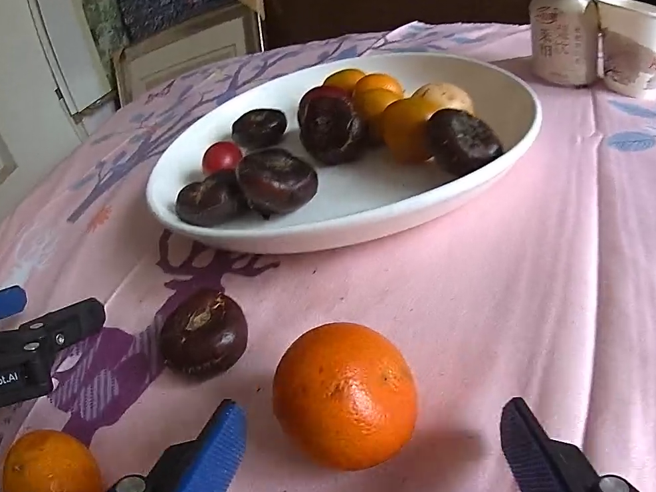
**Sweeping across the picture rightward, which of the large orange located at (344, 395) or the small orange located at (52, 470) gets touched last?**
The large orange

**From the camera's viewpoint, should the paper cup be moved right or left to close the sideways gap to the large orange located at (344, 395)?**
Left

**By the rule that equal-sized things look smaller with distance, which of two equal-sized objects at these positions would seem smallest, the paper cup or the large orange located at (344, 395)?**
The paper cup

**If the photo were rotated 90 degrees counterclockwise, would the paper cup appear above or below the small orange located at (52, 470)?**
Above

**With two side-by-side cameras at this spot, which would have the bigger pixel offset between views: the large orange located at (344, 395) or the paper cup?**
The large orange

